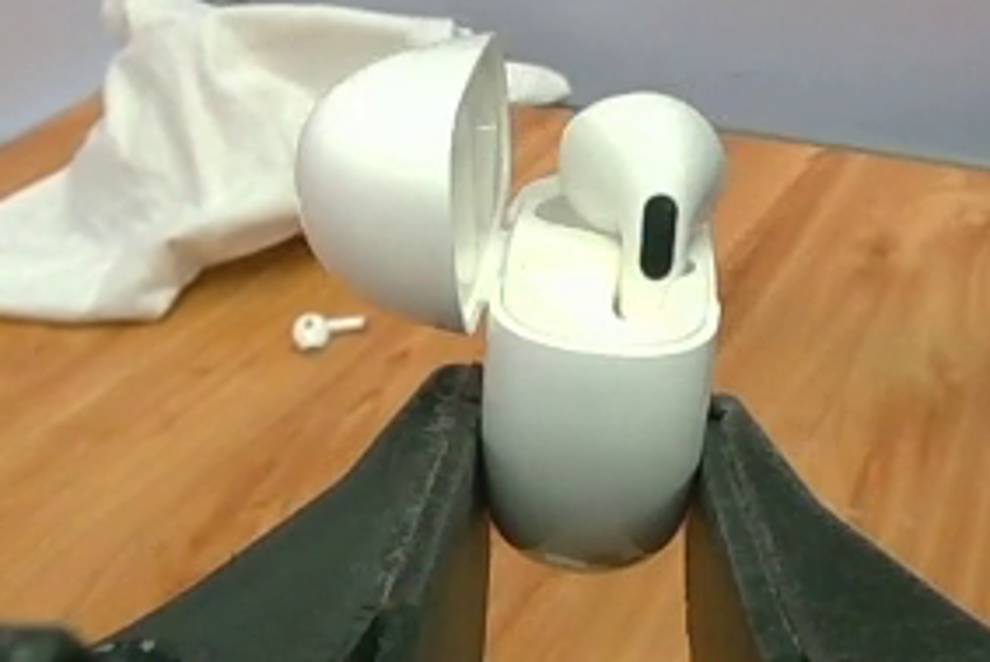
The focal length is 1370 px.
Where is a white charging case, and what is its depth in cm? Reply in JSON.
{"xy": [592, 394], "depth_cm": 11.2}
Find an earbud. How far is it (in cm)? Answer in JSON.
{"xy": [638, 155], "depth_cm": 12.7}
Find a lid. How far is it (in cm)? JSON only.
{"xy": [407, 148], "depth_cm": 11.7}
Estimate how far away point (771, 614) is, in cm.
8.4
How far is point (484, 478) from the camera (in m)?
0.122
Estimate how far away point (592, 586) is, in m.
0.455
